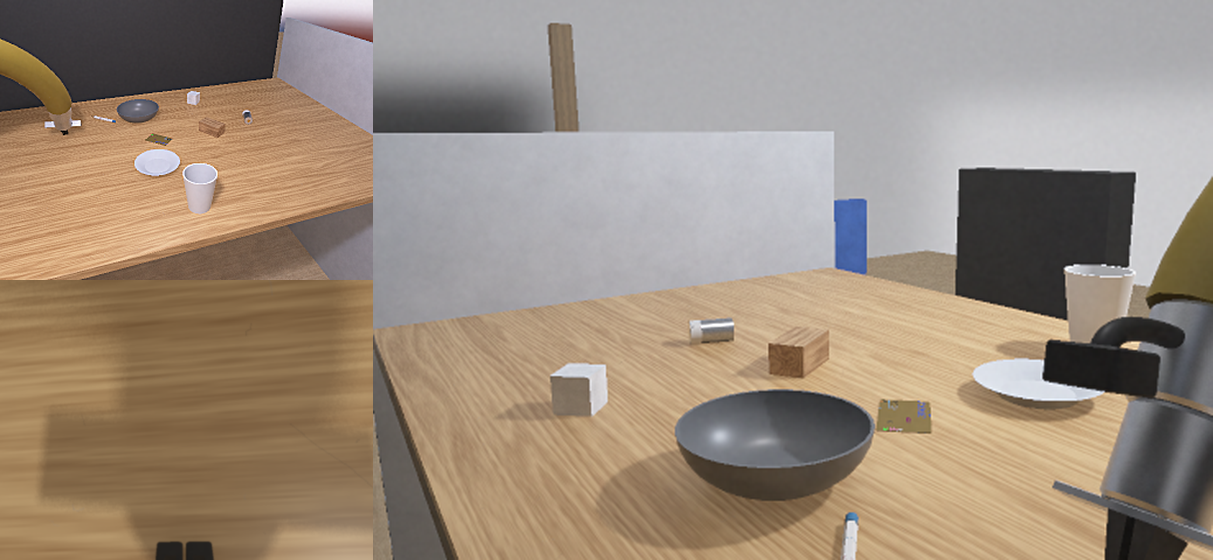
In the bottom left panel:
Prompt: If you measured straight from the spot at (94, 332) to the spot at (363, 349) with a ruler, what would you get, in centimetres?
Response: 10.8 cm.

Prompt: how far is it the spot at (32, 375) to the spot at (85, 500)
[centimetres]
Response: 5.8 cm.

Prompt: Tell me whether the spot at (85, 500) is closer to the camera than the spot at (46, 282). True or false?
Response: True.

Prompt: Camera-to-spot at (94, 332) range, in centimetres?
Response: 16.5 cm.

Prompt: depth of the spot at (363, 349)
[centimetres]
Response: 15.2 cm.

Prompt: Give me the range from the camera to the spot at (32, 375). [centimetres]
Response: 16.2 cm.

